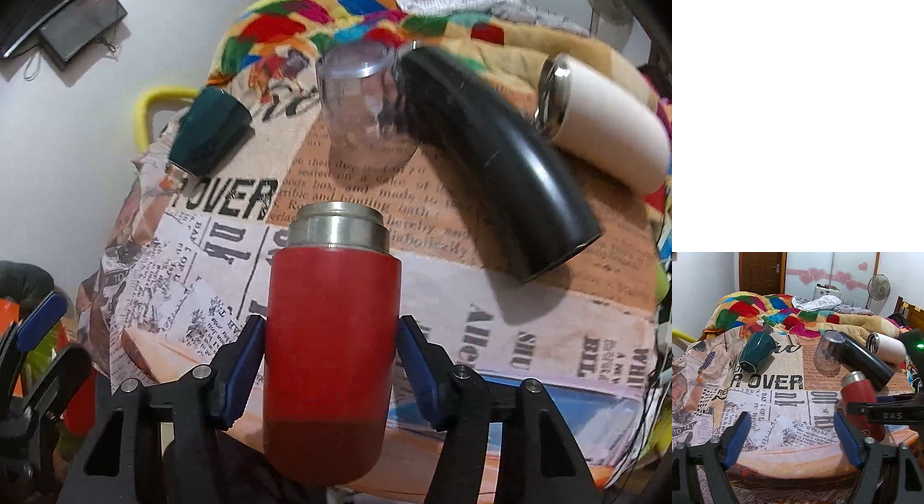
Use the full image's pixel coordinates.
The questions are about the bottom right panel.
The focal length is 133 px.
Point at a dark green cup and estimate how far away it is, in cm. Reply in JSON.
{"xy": [758, 354], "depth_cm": 27.8}
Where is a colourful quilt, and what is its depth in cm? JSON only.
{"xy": [770, 309], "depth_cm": 82.7}
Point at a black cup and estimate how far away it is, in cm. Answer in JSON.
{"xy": [867, 360], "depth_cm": 28.0}
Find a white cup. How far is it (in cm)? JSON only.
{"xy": [886, 348], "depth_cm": 31.2}
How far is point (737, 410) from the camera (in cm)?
23.9
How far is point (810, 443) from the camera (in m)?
0.203
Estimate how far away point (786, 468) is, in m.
0.173
